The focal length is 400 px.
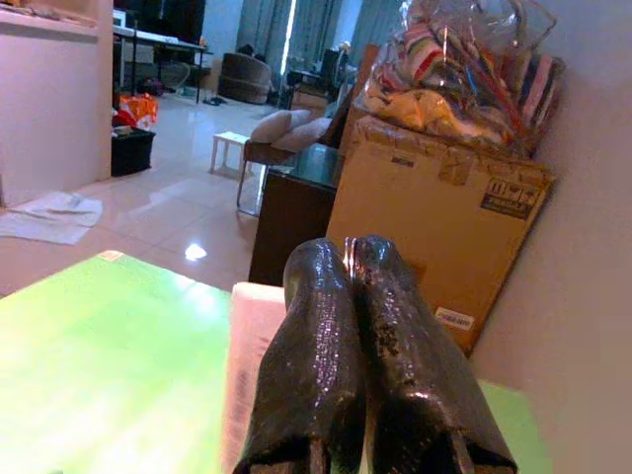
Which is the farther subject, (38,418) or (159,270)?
(159,270)

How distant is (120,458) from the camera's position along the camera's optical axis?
31.3 centimetres

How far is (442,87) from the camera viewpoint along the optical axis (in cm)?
65.4

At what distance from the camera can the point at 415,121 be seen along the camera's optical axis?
69.0 cm

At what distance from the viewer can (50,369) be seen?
369 mm

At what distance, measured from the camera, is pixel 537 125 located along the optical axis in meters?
0.689

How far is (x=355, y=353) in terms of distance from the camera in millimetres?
62

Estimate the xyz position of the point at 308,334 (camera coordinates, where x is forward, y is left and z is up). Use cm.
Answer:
(6.3, 0.1, -1.6)

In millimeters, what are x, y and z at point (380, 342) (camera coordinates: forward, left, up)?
(64, -10, -17)

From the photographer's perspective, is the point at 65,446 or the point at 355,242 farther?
the point at 65,446

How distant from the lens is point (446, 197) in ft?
2.059

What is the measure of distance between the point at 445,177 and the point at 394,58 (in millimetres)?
258

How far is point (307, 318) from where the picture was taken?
0.216ft

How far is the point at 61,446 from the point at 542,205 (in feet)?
2.182

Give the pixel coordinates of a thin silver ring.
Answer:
(348, 259)

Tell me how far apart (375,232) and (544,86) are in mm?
381

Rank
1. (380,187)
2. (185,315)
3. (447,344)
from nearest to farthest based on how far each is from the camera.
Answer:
(447,344)
(185,315)
(380,187)

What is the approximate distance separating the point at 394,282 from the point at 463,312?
0.668 metres
